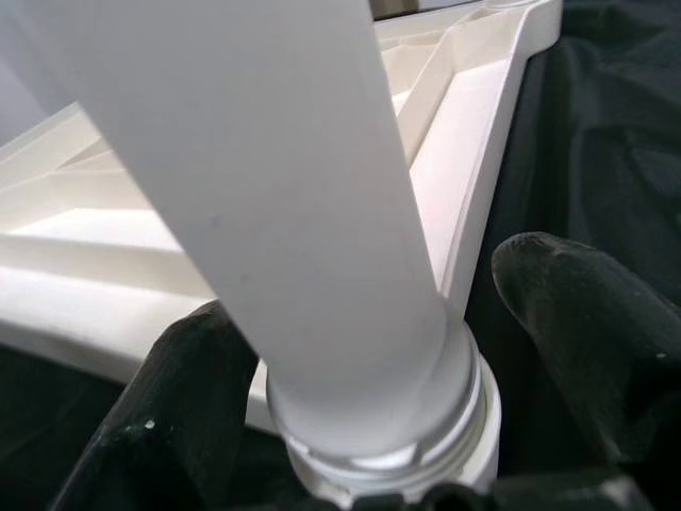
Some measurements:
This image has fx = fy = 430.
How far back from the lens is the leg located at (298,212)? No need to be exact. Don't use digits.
fifty-seven millimetres

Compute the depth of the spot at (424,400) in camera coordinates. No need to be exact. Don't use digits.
seventy-two millimetres

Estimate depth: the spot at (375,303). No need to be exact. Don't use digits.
sixty-four millimetres

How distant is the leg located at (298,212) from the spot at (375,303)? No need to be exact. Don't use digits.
eighteen millimetres

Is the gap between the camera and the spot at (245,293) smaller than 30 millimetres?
no

